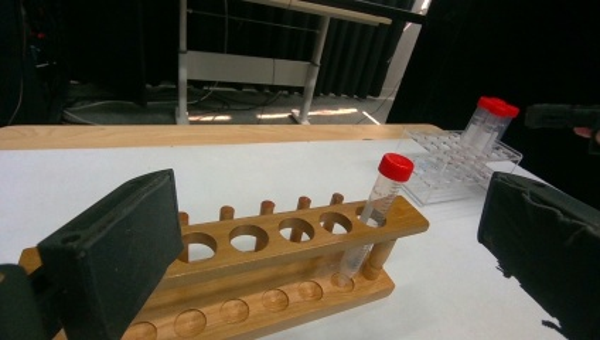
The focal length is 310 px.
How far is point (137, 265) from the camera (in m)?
0.07
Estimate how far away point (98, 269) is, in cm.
5.6
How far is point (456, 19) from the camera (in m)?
1.32
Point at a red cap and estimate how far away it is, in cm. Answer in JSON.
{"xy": [396, 166], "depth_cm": 19.4}
